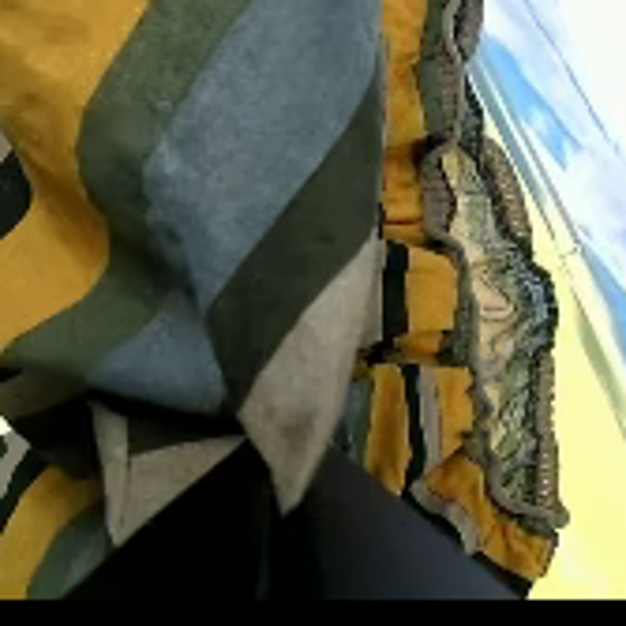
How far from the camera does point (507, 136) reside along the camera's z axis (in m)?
0.544

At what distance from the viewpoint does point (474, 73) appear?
0.547 m

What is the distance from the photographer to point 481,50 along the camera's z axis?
0.551 metres

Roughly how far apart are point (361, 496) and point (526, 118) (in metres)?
0.466

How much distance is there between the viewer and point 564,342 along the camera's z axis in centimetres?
52.6

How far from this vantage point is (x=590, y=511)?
510mm

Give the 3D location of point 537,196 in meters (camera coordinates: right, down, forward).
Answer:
(0.138, -0.071, 0.539)

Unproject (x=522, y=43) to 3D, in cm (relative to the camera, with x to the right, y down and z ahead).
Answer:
(13.3, -17.1, 55.9)

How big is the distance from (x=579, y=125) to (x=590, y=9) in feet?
0.266

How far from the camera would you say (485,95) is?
54.6 centimetres

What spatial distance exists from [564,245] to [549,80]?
0.355 feet

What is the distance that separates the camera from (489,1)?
21.99 inches

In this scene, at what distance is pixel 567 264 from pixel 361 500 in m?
0.440

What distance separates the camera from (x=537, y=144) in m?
0.548

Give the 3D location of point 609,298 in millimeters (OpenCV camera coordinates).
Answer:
(181, -9, 539)

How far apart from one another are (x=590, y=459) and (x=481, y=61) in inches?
9.95

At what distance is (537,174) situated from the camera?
1.780ft

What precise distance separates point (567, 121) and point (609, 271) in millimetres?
99
